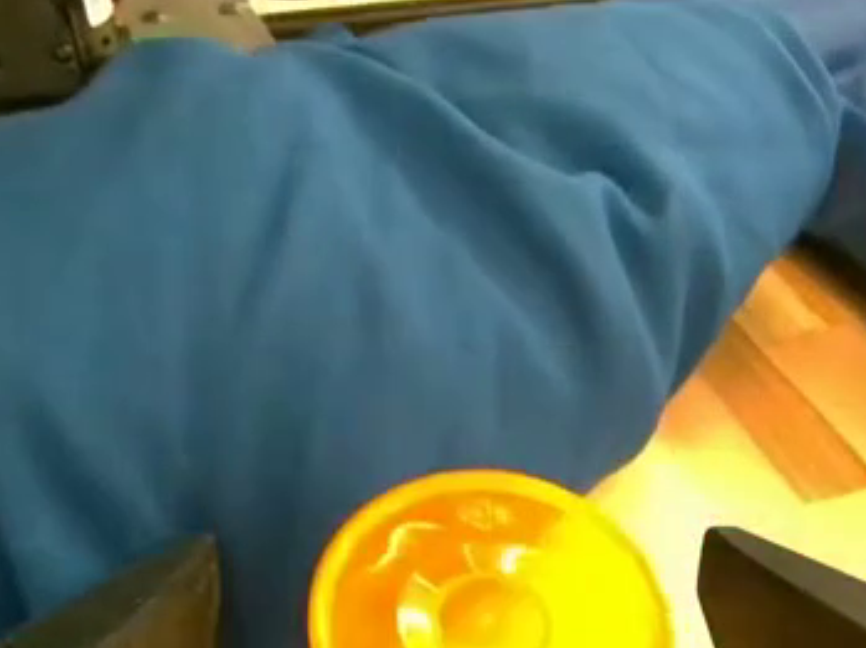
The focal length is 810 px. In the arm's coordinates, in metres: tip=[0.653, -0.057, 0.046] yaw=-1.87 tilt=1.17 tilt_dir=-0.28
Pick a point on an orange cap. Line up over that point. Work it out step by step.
Orange cap: pixel (487, 619)
Where the gripper would land: (482, 582)
Offset right in the picture ≈ 0.000 m
Offset up in the picture ≈ -0.013 m
Picture right, in the arm's axes = (cos(yaw), sin(yaw)) = (cos(-1.87), sin(-1.87)) = (-0.295, -0.956)
Picture up, in the arm's axes = (-sin(yaw), cos(yaw)) = (0.956, -0.295)
Move = offset right × picture right + offset up × picture up = 0.000 × (-0.295, -0.956) + (-0.013) × (0.956, -0.295) = (-0.012, 0.004) m
Target = tip + move = (0.653, -0.057) + (-0.012, 0.004) = (0.641, -0.053) m
Distance to move = √((-0.012)² + 0.004²) = 0.013 m
Already lined up (within 0.02 m)? 0.013 < 0.02, so yes
